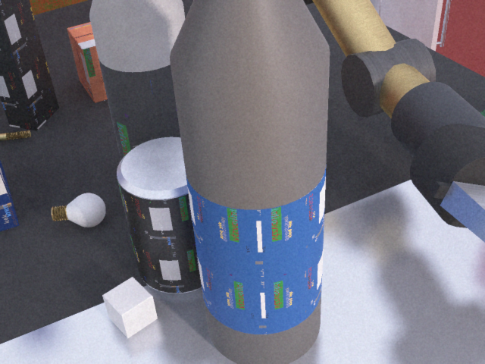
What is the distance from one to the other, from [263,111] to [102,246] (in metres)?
0.298

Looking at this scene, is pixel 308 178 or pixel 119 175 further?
pixel 119 175

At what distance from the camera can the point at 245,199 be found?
364 millimetres

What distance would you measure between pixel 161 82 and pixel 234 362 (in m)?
0.227

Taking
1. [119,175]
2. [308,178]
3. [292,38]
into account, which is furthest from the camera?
[119,175]

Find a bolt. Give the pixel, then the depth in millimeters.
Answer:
(15, 135), 706 millimeters

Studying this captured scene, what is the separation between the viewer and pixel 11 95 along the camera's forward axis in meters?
0.702

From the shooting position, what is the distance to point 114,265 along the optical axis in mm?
557

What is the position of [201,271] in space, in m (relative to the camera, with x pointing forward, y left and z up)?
(0.439, 0.028, -0.061)

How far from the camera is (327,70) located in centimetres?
34.6

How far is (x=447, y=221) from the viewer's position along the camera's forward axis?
44.1 centimetres

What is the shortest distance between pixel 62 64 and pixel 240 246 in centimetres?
54.6

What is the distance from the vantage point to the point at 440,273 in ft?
1.731

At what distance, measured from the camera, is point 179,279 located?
1.674ft

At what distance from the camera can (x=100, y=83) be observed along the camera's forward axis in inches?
29.59

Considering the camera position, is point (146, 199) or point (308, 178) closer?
point (308, 178)

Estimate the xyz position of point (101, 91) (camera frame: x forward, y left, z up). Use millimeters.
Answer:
(758, 167, 107)

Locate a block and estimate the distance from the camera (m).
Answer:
[129, 307], 0.482 m

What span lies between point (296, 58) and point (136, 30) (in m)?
0.206
